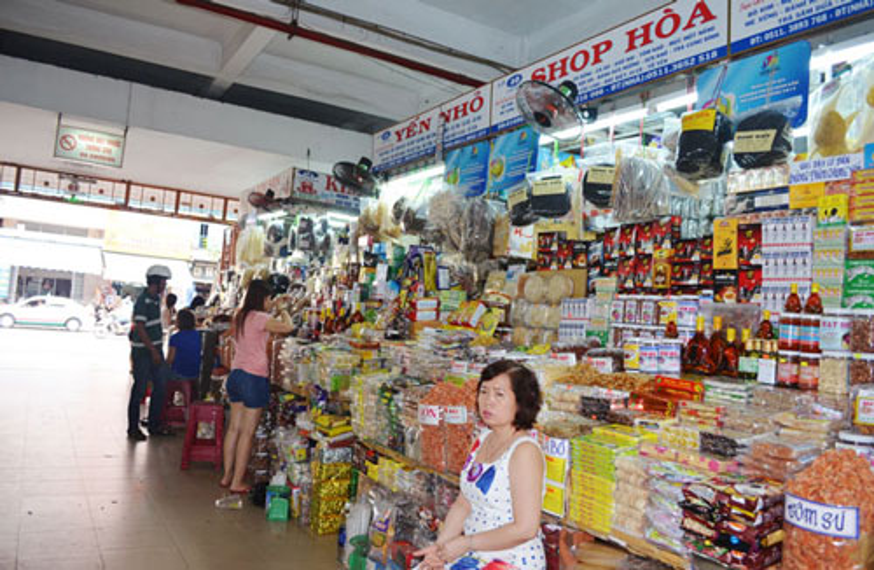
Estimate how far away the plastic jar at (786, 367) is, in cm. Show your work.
Opposite edges: (788, 352), (787, 387)
Actual size ≈ 13.5 cm
Size in pixels = √((788 − 787)² + (387 − 352)²) = 35 px
Focal length ≈ 610 px
Depth = focal length × actual size / size in pixels = 610 × 13.5 / 35 = 235.3 cm
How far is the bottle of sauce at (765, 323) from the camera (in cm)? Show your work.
Opposite edges: (765, 310), (765, 339)
Actual size ≈ 12.0 cm
Size in pixels = 339 − 310 = 29 px
Depth = focal length × actual size / size in pixels = 610 × 12.0 / 29 = 252.4 cm
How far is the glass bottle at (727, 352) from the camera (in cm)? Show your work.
Opposite edges: (728, 328), (728, 376)
Actual size ≈ 20.4 cm
Size in pixels = 376 − 328 = 48 px
Depth = focal length × actual size / size in pixels = 610 × 20.4 / 48 = 259.2 cm
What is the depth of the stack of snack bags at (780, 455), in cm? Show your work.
Opposite edges: (740, 465), (822, 448)
Actual size ≈ 25.3 cm
Size in pixels = √((822 − 740)² + (465 − 448)²) = 84 px
Depth = focal length × actual size / size in pixels = 610 × 25.3 / 84 = 183.7 cm
